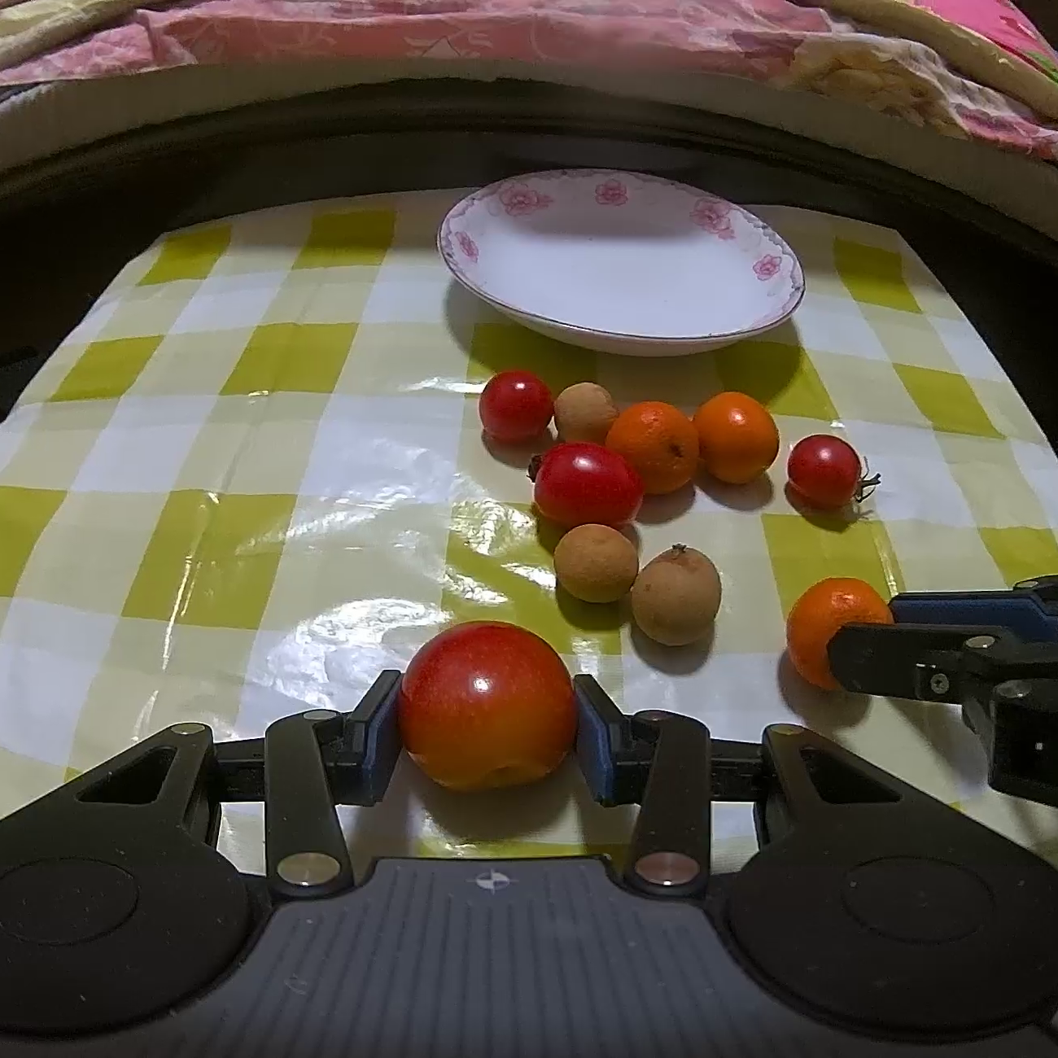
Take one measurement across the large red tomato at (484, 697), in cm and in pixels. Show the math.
True size ≈ 3.8 cm
Edge pixels: (474, 621), (496, 788)
Apparent size = √((496 - 474)² + (788 - 621)²) = 168 px
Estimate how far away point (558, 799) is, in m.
0.153
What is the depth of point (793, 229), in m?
0.319
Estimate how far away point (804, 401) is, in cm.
24.7
